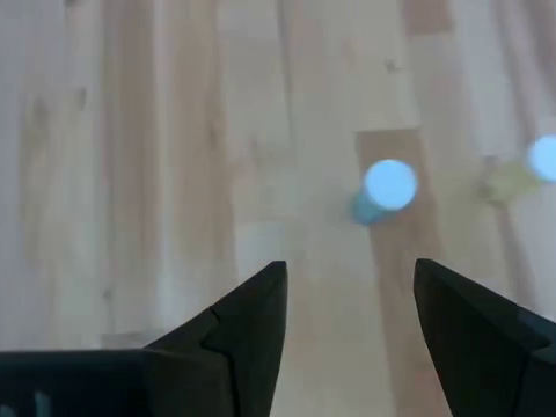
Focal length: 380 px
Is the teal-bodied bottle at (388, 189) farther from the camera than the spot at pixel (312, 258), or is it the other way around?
spot at pixel (312, 258)
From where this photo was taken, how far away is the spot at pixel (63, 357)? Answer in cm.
3.7
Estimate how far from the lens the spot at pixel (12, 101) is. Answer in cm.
26.4
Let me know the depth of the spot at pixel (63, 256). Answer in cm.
24.2
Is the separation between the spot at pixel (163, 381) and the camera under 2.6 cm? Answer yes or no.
no
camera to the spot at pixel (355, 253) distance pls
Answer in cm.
24.2
